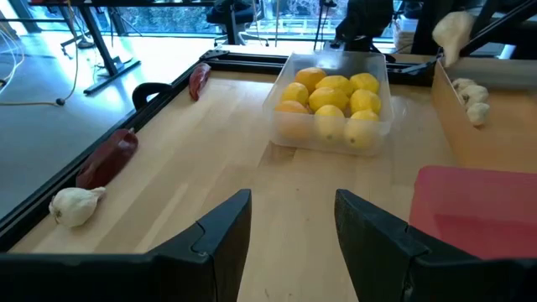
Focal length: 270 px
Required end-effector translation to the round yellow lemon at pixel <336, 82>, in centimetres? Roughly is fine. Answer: right by 11 cm; up by 1 cm; forward by 41 cm
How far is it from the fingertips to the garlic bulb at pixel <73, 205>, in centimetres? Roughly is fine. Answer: roughly 32 cm
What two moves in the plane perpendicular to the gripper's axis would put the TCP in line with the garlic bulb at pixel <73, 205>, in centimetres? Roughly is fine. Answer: left by 24 cm; down by 11 cm
